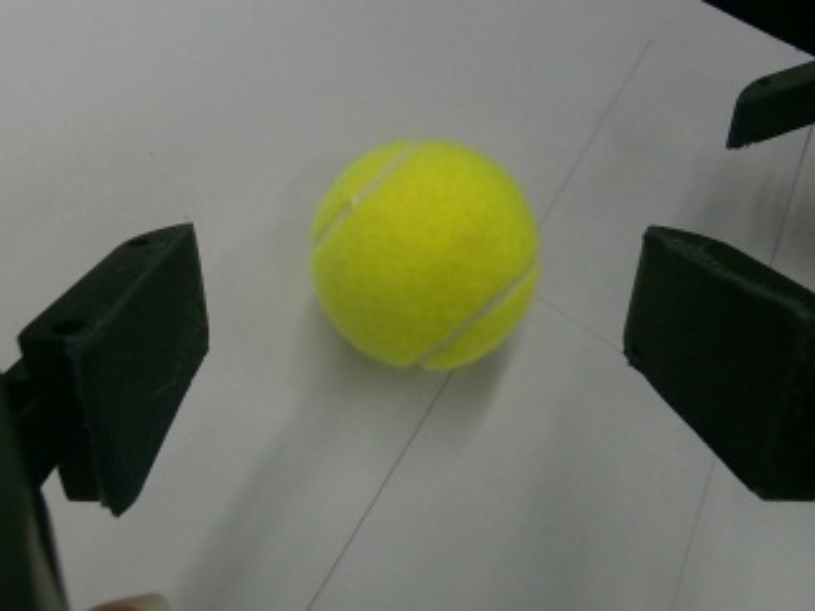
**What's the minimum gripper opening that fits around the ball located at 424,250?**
The ball located at 424,250 is roughly 6.2 cm across.

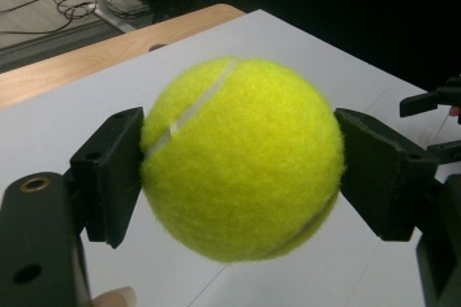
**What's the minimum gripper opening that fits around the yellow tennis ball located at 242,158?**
The yellow tennis ball located at 242,158 is roughly 6.6 cm across.

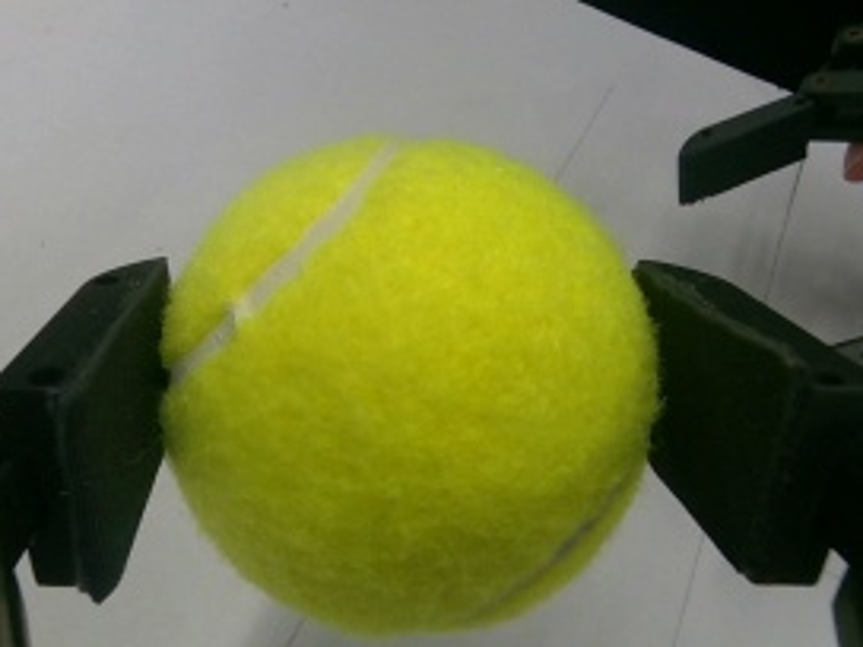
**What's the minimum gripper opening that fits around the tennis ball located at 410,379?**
The tennis ball located at 410,379 is roughly 6.5 cm across.

